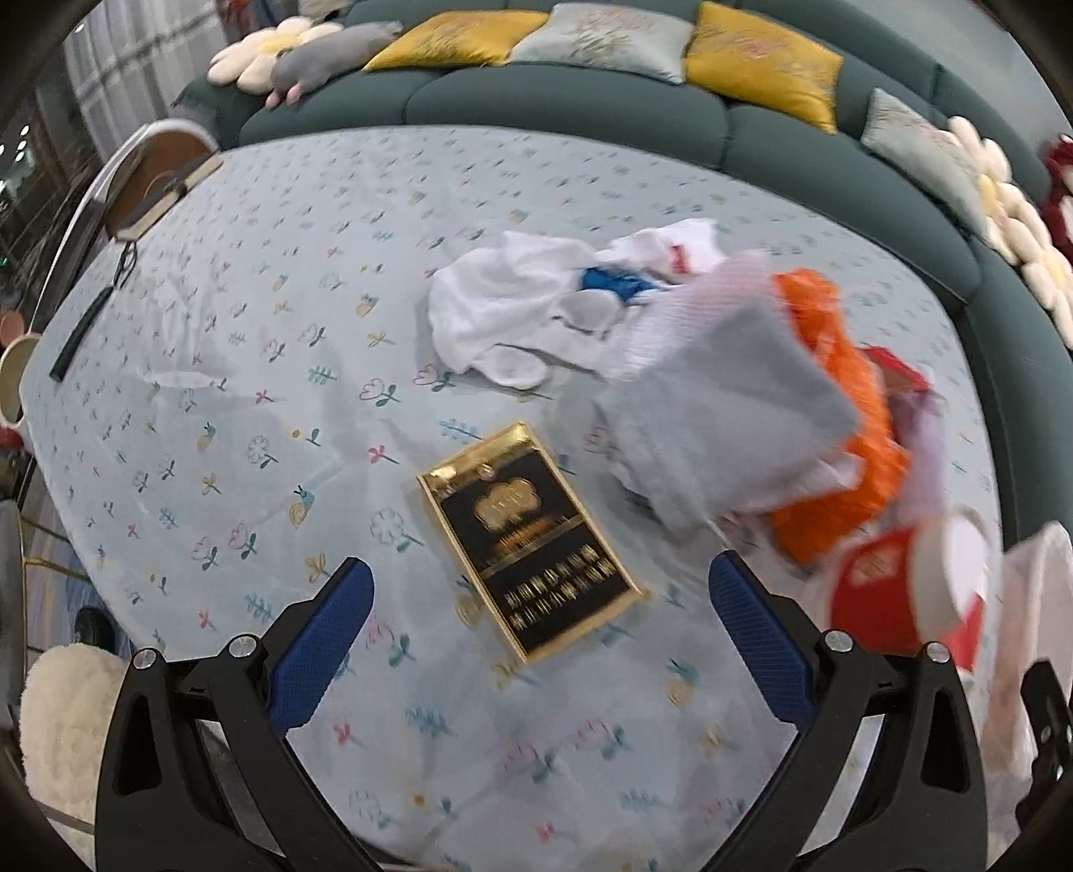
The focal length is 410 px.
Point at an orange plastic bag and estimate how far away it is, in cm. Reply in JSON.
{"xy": [810, 528], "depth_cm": 15.8}
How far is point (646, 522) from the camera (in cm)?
17.9
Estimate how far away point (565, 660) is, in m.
0.151
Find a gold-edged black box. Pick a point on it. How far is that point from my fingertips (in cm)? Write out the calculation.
Where the fingertips would meet: at (537, 543), depth ~ 13.1 cm
Gold-edged black box: at (530, 549), depth ~ 16.1 cm
Ahead = object depth - fingertip depth = 16.1 - 13.1 = 3.0 cm
Right of the fingertips ~ -0.3 cm
Down from the fingertips ~ 1.1 cm
Distance = sqrt(ahead**2 + right**2 + down**2) = sqrt(3.0**2 + (-0.3)**2 + 1.1**2) = 3.2 cm
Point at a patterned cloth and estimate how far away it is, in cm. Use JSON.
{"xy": [240, 428], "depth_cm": 19.9}
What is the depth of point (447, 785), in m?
0.123
